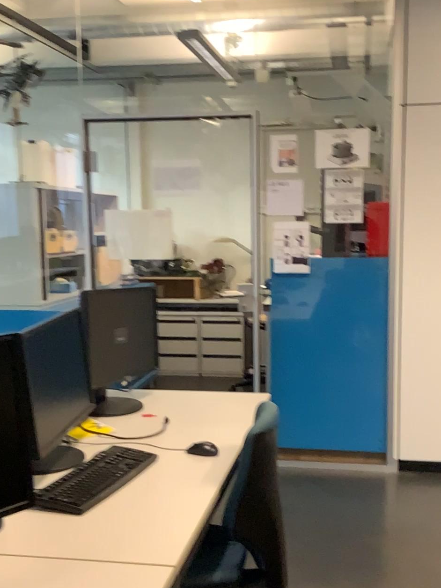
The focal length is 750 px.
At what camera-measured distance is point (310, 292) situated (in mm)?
4374

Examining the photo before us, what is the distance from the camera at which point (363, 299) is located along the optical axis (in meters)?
4.30

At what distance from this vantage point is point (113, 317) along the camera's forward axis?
9.55 ft

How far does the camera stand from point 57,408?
2.31m

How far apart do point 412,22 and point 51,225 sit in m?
2.48

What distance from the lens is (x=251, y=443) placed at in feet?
6.99

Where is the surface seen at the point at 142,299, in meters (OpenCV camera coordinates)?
(-0.33, 0.02, 3.14)

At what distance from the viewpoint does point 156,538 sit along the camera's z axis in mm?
1769

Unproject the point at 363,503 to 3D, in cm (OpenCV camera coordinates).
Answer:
(74, 109, 384)

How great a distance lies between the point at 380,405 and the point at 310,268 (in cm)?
90

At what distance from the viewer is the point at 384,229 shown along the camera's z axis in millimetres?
4353

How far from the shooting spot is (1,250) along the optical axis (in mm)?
4713

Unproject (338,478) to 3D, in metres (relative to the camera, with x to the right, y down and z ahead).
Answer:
(0.68, 1.05, 4.22)

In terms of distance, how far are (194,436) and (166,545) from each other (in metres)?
0.83

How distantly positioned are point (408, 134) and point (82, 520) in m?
3.02

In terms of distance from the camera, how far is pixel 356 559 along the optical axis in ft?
10.4
